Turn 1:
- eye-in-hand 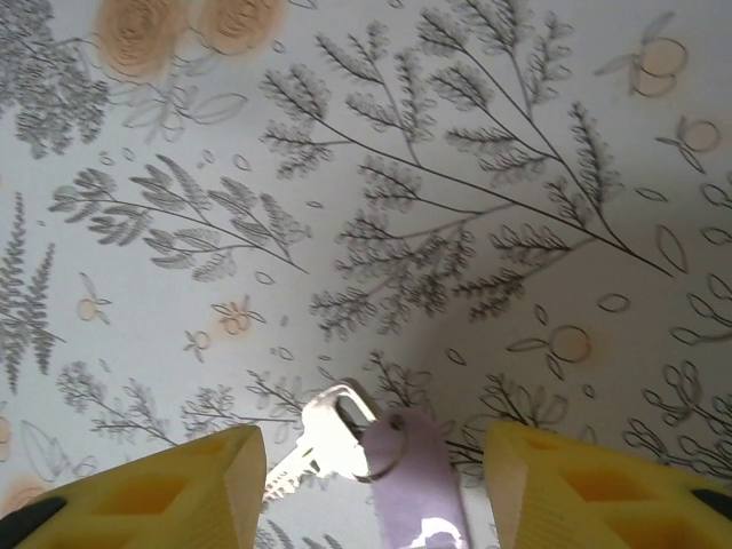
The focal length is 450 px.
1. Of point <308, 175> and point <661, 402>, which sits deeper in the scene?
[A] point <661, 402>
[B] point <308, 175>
[B]
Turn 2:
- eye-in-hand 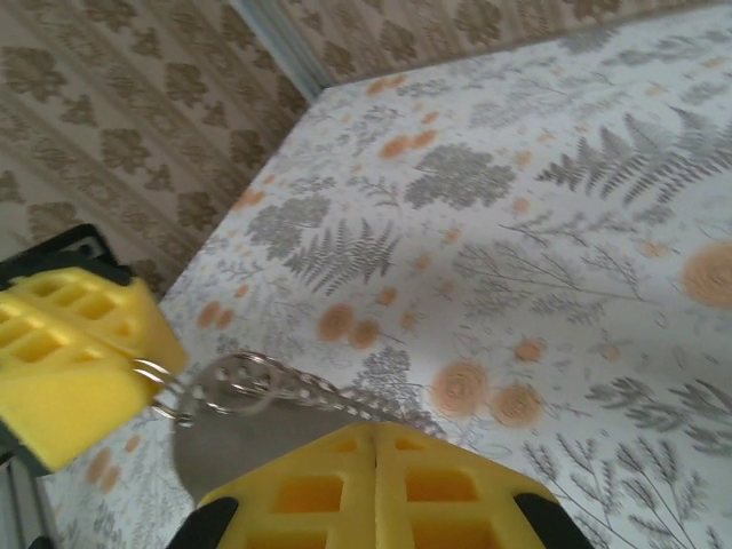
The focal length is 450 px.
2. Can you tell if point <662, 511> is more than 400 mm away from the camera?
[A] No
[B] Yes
[A]
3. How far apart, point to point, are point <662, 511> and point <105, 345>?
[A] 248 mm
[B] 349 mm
[A]
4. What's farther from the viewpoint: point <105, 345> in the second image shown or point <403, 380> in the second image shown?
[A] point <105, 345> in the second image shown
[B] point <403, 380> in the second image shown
[B]
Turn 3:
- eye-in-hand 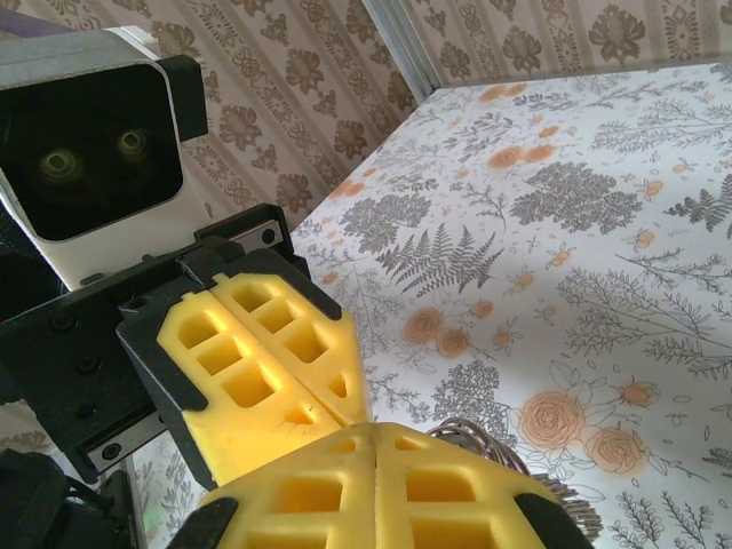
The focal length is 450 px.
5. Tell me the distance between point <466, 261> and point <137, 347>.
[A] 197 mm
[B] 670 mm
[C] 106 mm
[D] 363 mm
[D]
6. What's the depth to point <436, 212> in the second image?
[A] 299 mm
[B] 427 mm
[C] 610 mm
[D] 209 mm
[B]
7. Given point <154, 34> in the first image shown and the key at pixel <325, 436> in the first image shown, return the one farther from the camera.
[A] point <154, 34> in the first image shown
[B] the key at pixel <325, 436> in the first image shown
[A]
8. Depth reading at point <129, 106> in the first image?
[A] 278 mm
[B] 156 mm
[B]
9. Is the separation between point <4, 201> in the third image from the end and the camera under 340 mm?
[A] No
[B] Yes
[B]
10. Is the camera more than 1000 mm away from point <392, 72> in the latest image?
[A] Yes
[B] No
[B]
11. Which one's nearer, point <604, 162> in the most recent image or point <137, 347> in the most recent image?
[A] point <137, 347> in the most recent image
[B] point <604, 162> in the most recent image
[A]
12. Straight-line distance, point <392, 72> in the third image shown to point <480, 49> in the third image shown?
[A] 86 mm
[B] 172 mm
[B]
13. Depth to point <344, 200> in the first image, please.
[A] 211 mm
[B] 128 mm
[B]
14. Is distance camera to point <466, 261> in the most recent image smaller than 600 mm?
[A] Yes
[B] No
[A]
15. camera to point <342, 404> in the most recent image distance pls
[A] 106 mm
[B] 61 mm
[A]
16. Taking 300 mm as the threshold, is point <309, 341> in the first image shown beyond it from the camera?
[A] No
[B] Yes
[A]
